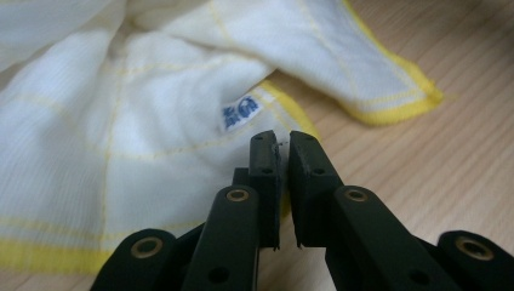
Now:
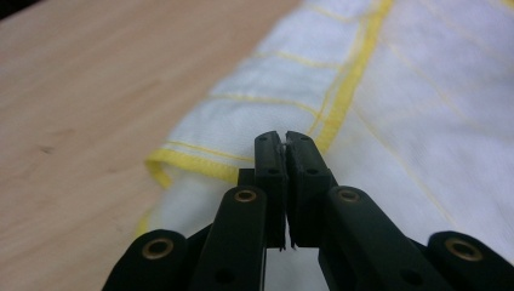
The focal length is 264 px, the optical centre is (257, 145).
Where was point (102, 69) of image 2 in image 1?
out of view
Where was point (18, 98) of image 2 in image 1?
out of view
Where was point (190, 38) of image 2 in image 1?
out of view
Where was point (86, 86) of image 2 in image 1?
out of view
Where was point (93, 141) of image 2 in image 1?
out of view
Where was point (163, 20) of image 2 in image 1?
out of view
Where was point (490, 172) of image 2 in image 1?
hidden
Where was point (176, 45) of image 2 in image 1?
out of view
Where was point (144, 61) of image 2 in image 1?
out of view
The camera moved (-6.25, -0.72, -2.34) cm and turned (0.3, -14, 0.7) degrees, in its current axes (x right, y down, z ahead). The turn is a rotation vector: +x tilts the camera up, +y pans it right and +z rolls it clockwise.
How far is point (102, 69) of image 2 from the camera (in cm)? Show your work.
In image 1: out of view, so can't triangulate
Depth ≈ 21.7 cm
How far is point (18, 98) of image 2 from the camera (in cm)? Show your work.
In image 1: out of view, so can't triangulate
Depth ≈ 21.8 cm
